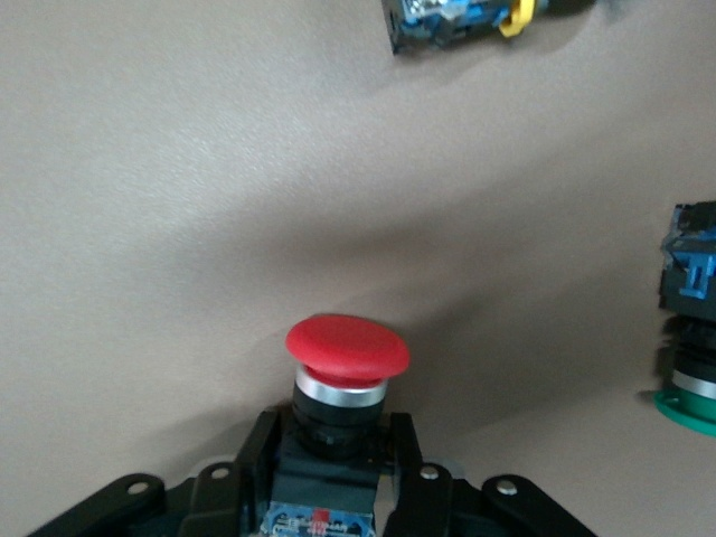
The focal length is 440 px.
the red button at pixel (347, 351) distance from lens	14 centimeters
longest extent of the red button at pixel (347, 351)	4 centimeters
